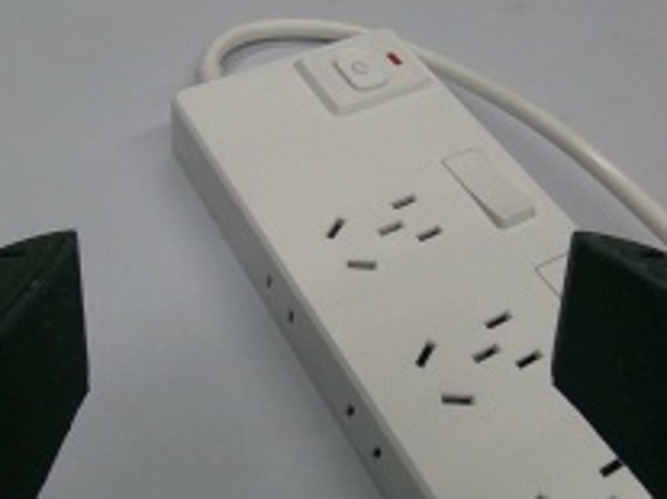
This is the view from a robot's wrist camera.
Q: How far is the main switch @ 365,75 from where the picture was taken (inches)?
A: 9 inches
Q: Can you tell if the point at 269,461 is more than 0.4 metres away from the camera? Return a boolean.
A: false
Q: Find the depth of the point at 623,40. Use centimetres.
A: 31 centimetres
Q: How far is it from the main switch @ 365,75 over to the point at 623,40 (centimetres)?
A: 14 centimetres
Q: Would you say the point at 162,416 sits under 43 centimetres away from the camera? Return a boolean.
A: true
